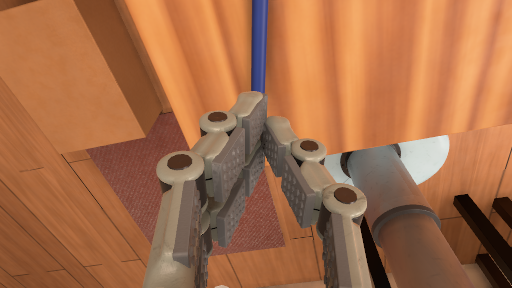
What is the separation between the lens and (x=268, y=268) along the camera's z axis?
5.930 ft

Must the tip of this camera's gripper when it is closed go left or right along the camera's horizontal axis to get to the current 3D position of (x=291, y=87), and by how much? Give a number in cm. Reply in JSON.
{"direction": "right", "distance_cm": 3.2}

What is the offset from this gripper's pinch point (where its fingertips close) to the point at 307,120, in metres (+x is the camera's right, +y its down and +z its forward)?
(0.052, -0.023, 0.173)

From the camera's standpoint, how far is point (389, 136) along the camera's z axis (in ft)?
1.08

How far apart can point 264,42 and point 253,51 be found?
0.50 inches

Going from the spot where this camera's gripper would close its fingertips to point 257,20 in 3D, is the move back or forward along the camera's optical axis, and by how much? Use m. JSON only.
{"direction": "forward", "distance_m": 0.103}

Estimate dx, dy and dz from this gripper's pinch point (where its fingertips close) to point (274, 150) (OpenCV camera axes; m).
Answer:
(0.004, 0.005, -0.017)

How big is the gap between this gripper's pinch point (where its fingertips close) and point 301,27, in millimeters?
161

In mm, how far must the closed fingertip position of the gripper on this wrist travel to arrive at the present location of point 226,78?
164

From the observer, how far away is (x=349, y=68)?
28.5 centimetres

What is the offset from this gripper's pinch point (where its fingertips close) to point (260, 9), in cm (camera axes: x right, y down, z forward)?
(0.0, -10.9, 9.8)

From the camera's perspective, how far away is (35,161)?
135.7 centimetres

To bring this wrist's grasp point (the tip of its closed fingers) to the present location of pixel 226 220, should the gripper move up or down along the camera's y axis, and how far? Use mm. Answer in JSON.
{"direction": "down", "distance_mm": 32}

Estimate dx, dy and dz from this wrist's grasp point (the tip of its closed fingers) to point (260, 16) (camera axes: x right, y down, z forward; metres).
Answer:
(0.000, -0.105, 0.101)

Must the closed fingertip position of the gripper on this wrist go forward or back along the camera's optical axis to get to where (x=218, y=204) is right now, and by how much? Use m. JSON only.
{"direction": "back", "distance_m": 0.032}

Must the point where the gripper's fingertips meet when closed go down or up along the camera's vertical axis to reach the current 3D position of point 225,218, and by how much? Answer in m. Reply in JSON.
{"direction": "down", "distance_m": 0.030}

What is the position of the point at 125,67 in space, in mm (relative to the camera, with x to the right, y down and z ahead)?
(-425, -249, 957)

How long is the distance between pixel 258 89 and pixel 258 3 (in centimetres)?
7.6

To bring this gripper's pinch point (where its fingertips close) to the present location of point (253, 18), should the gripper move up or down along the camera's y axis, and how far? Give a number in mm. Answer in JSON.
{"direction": "up", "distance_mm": 104}
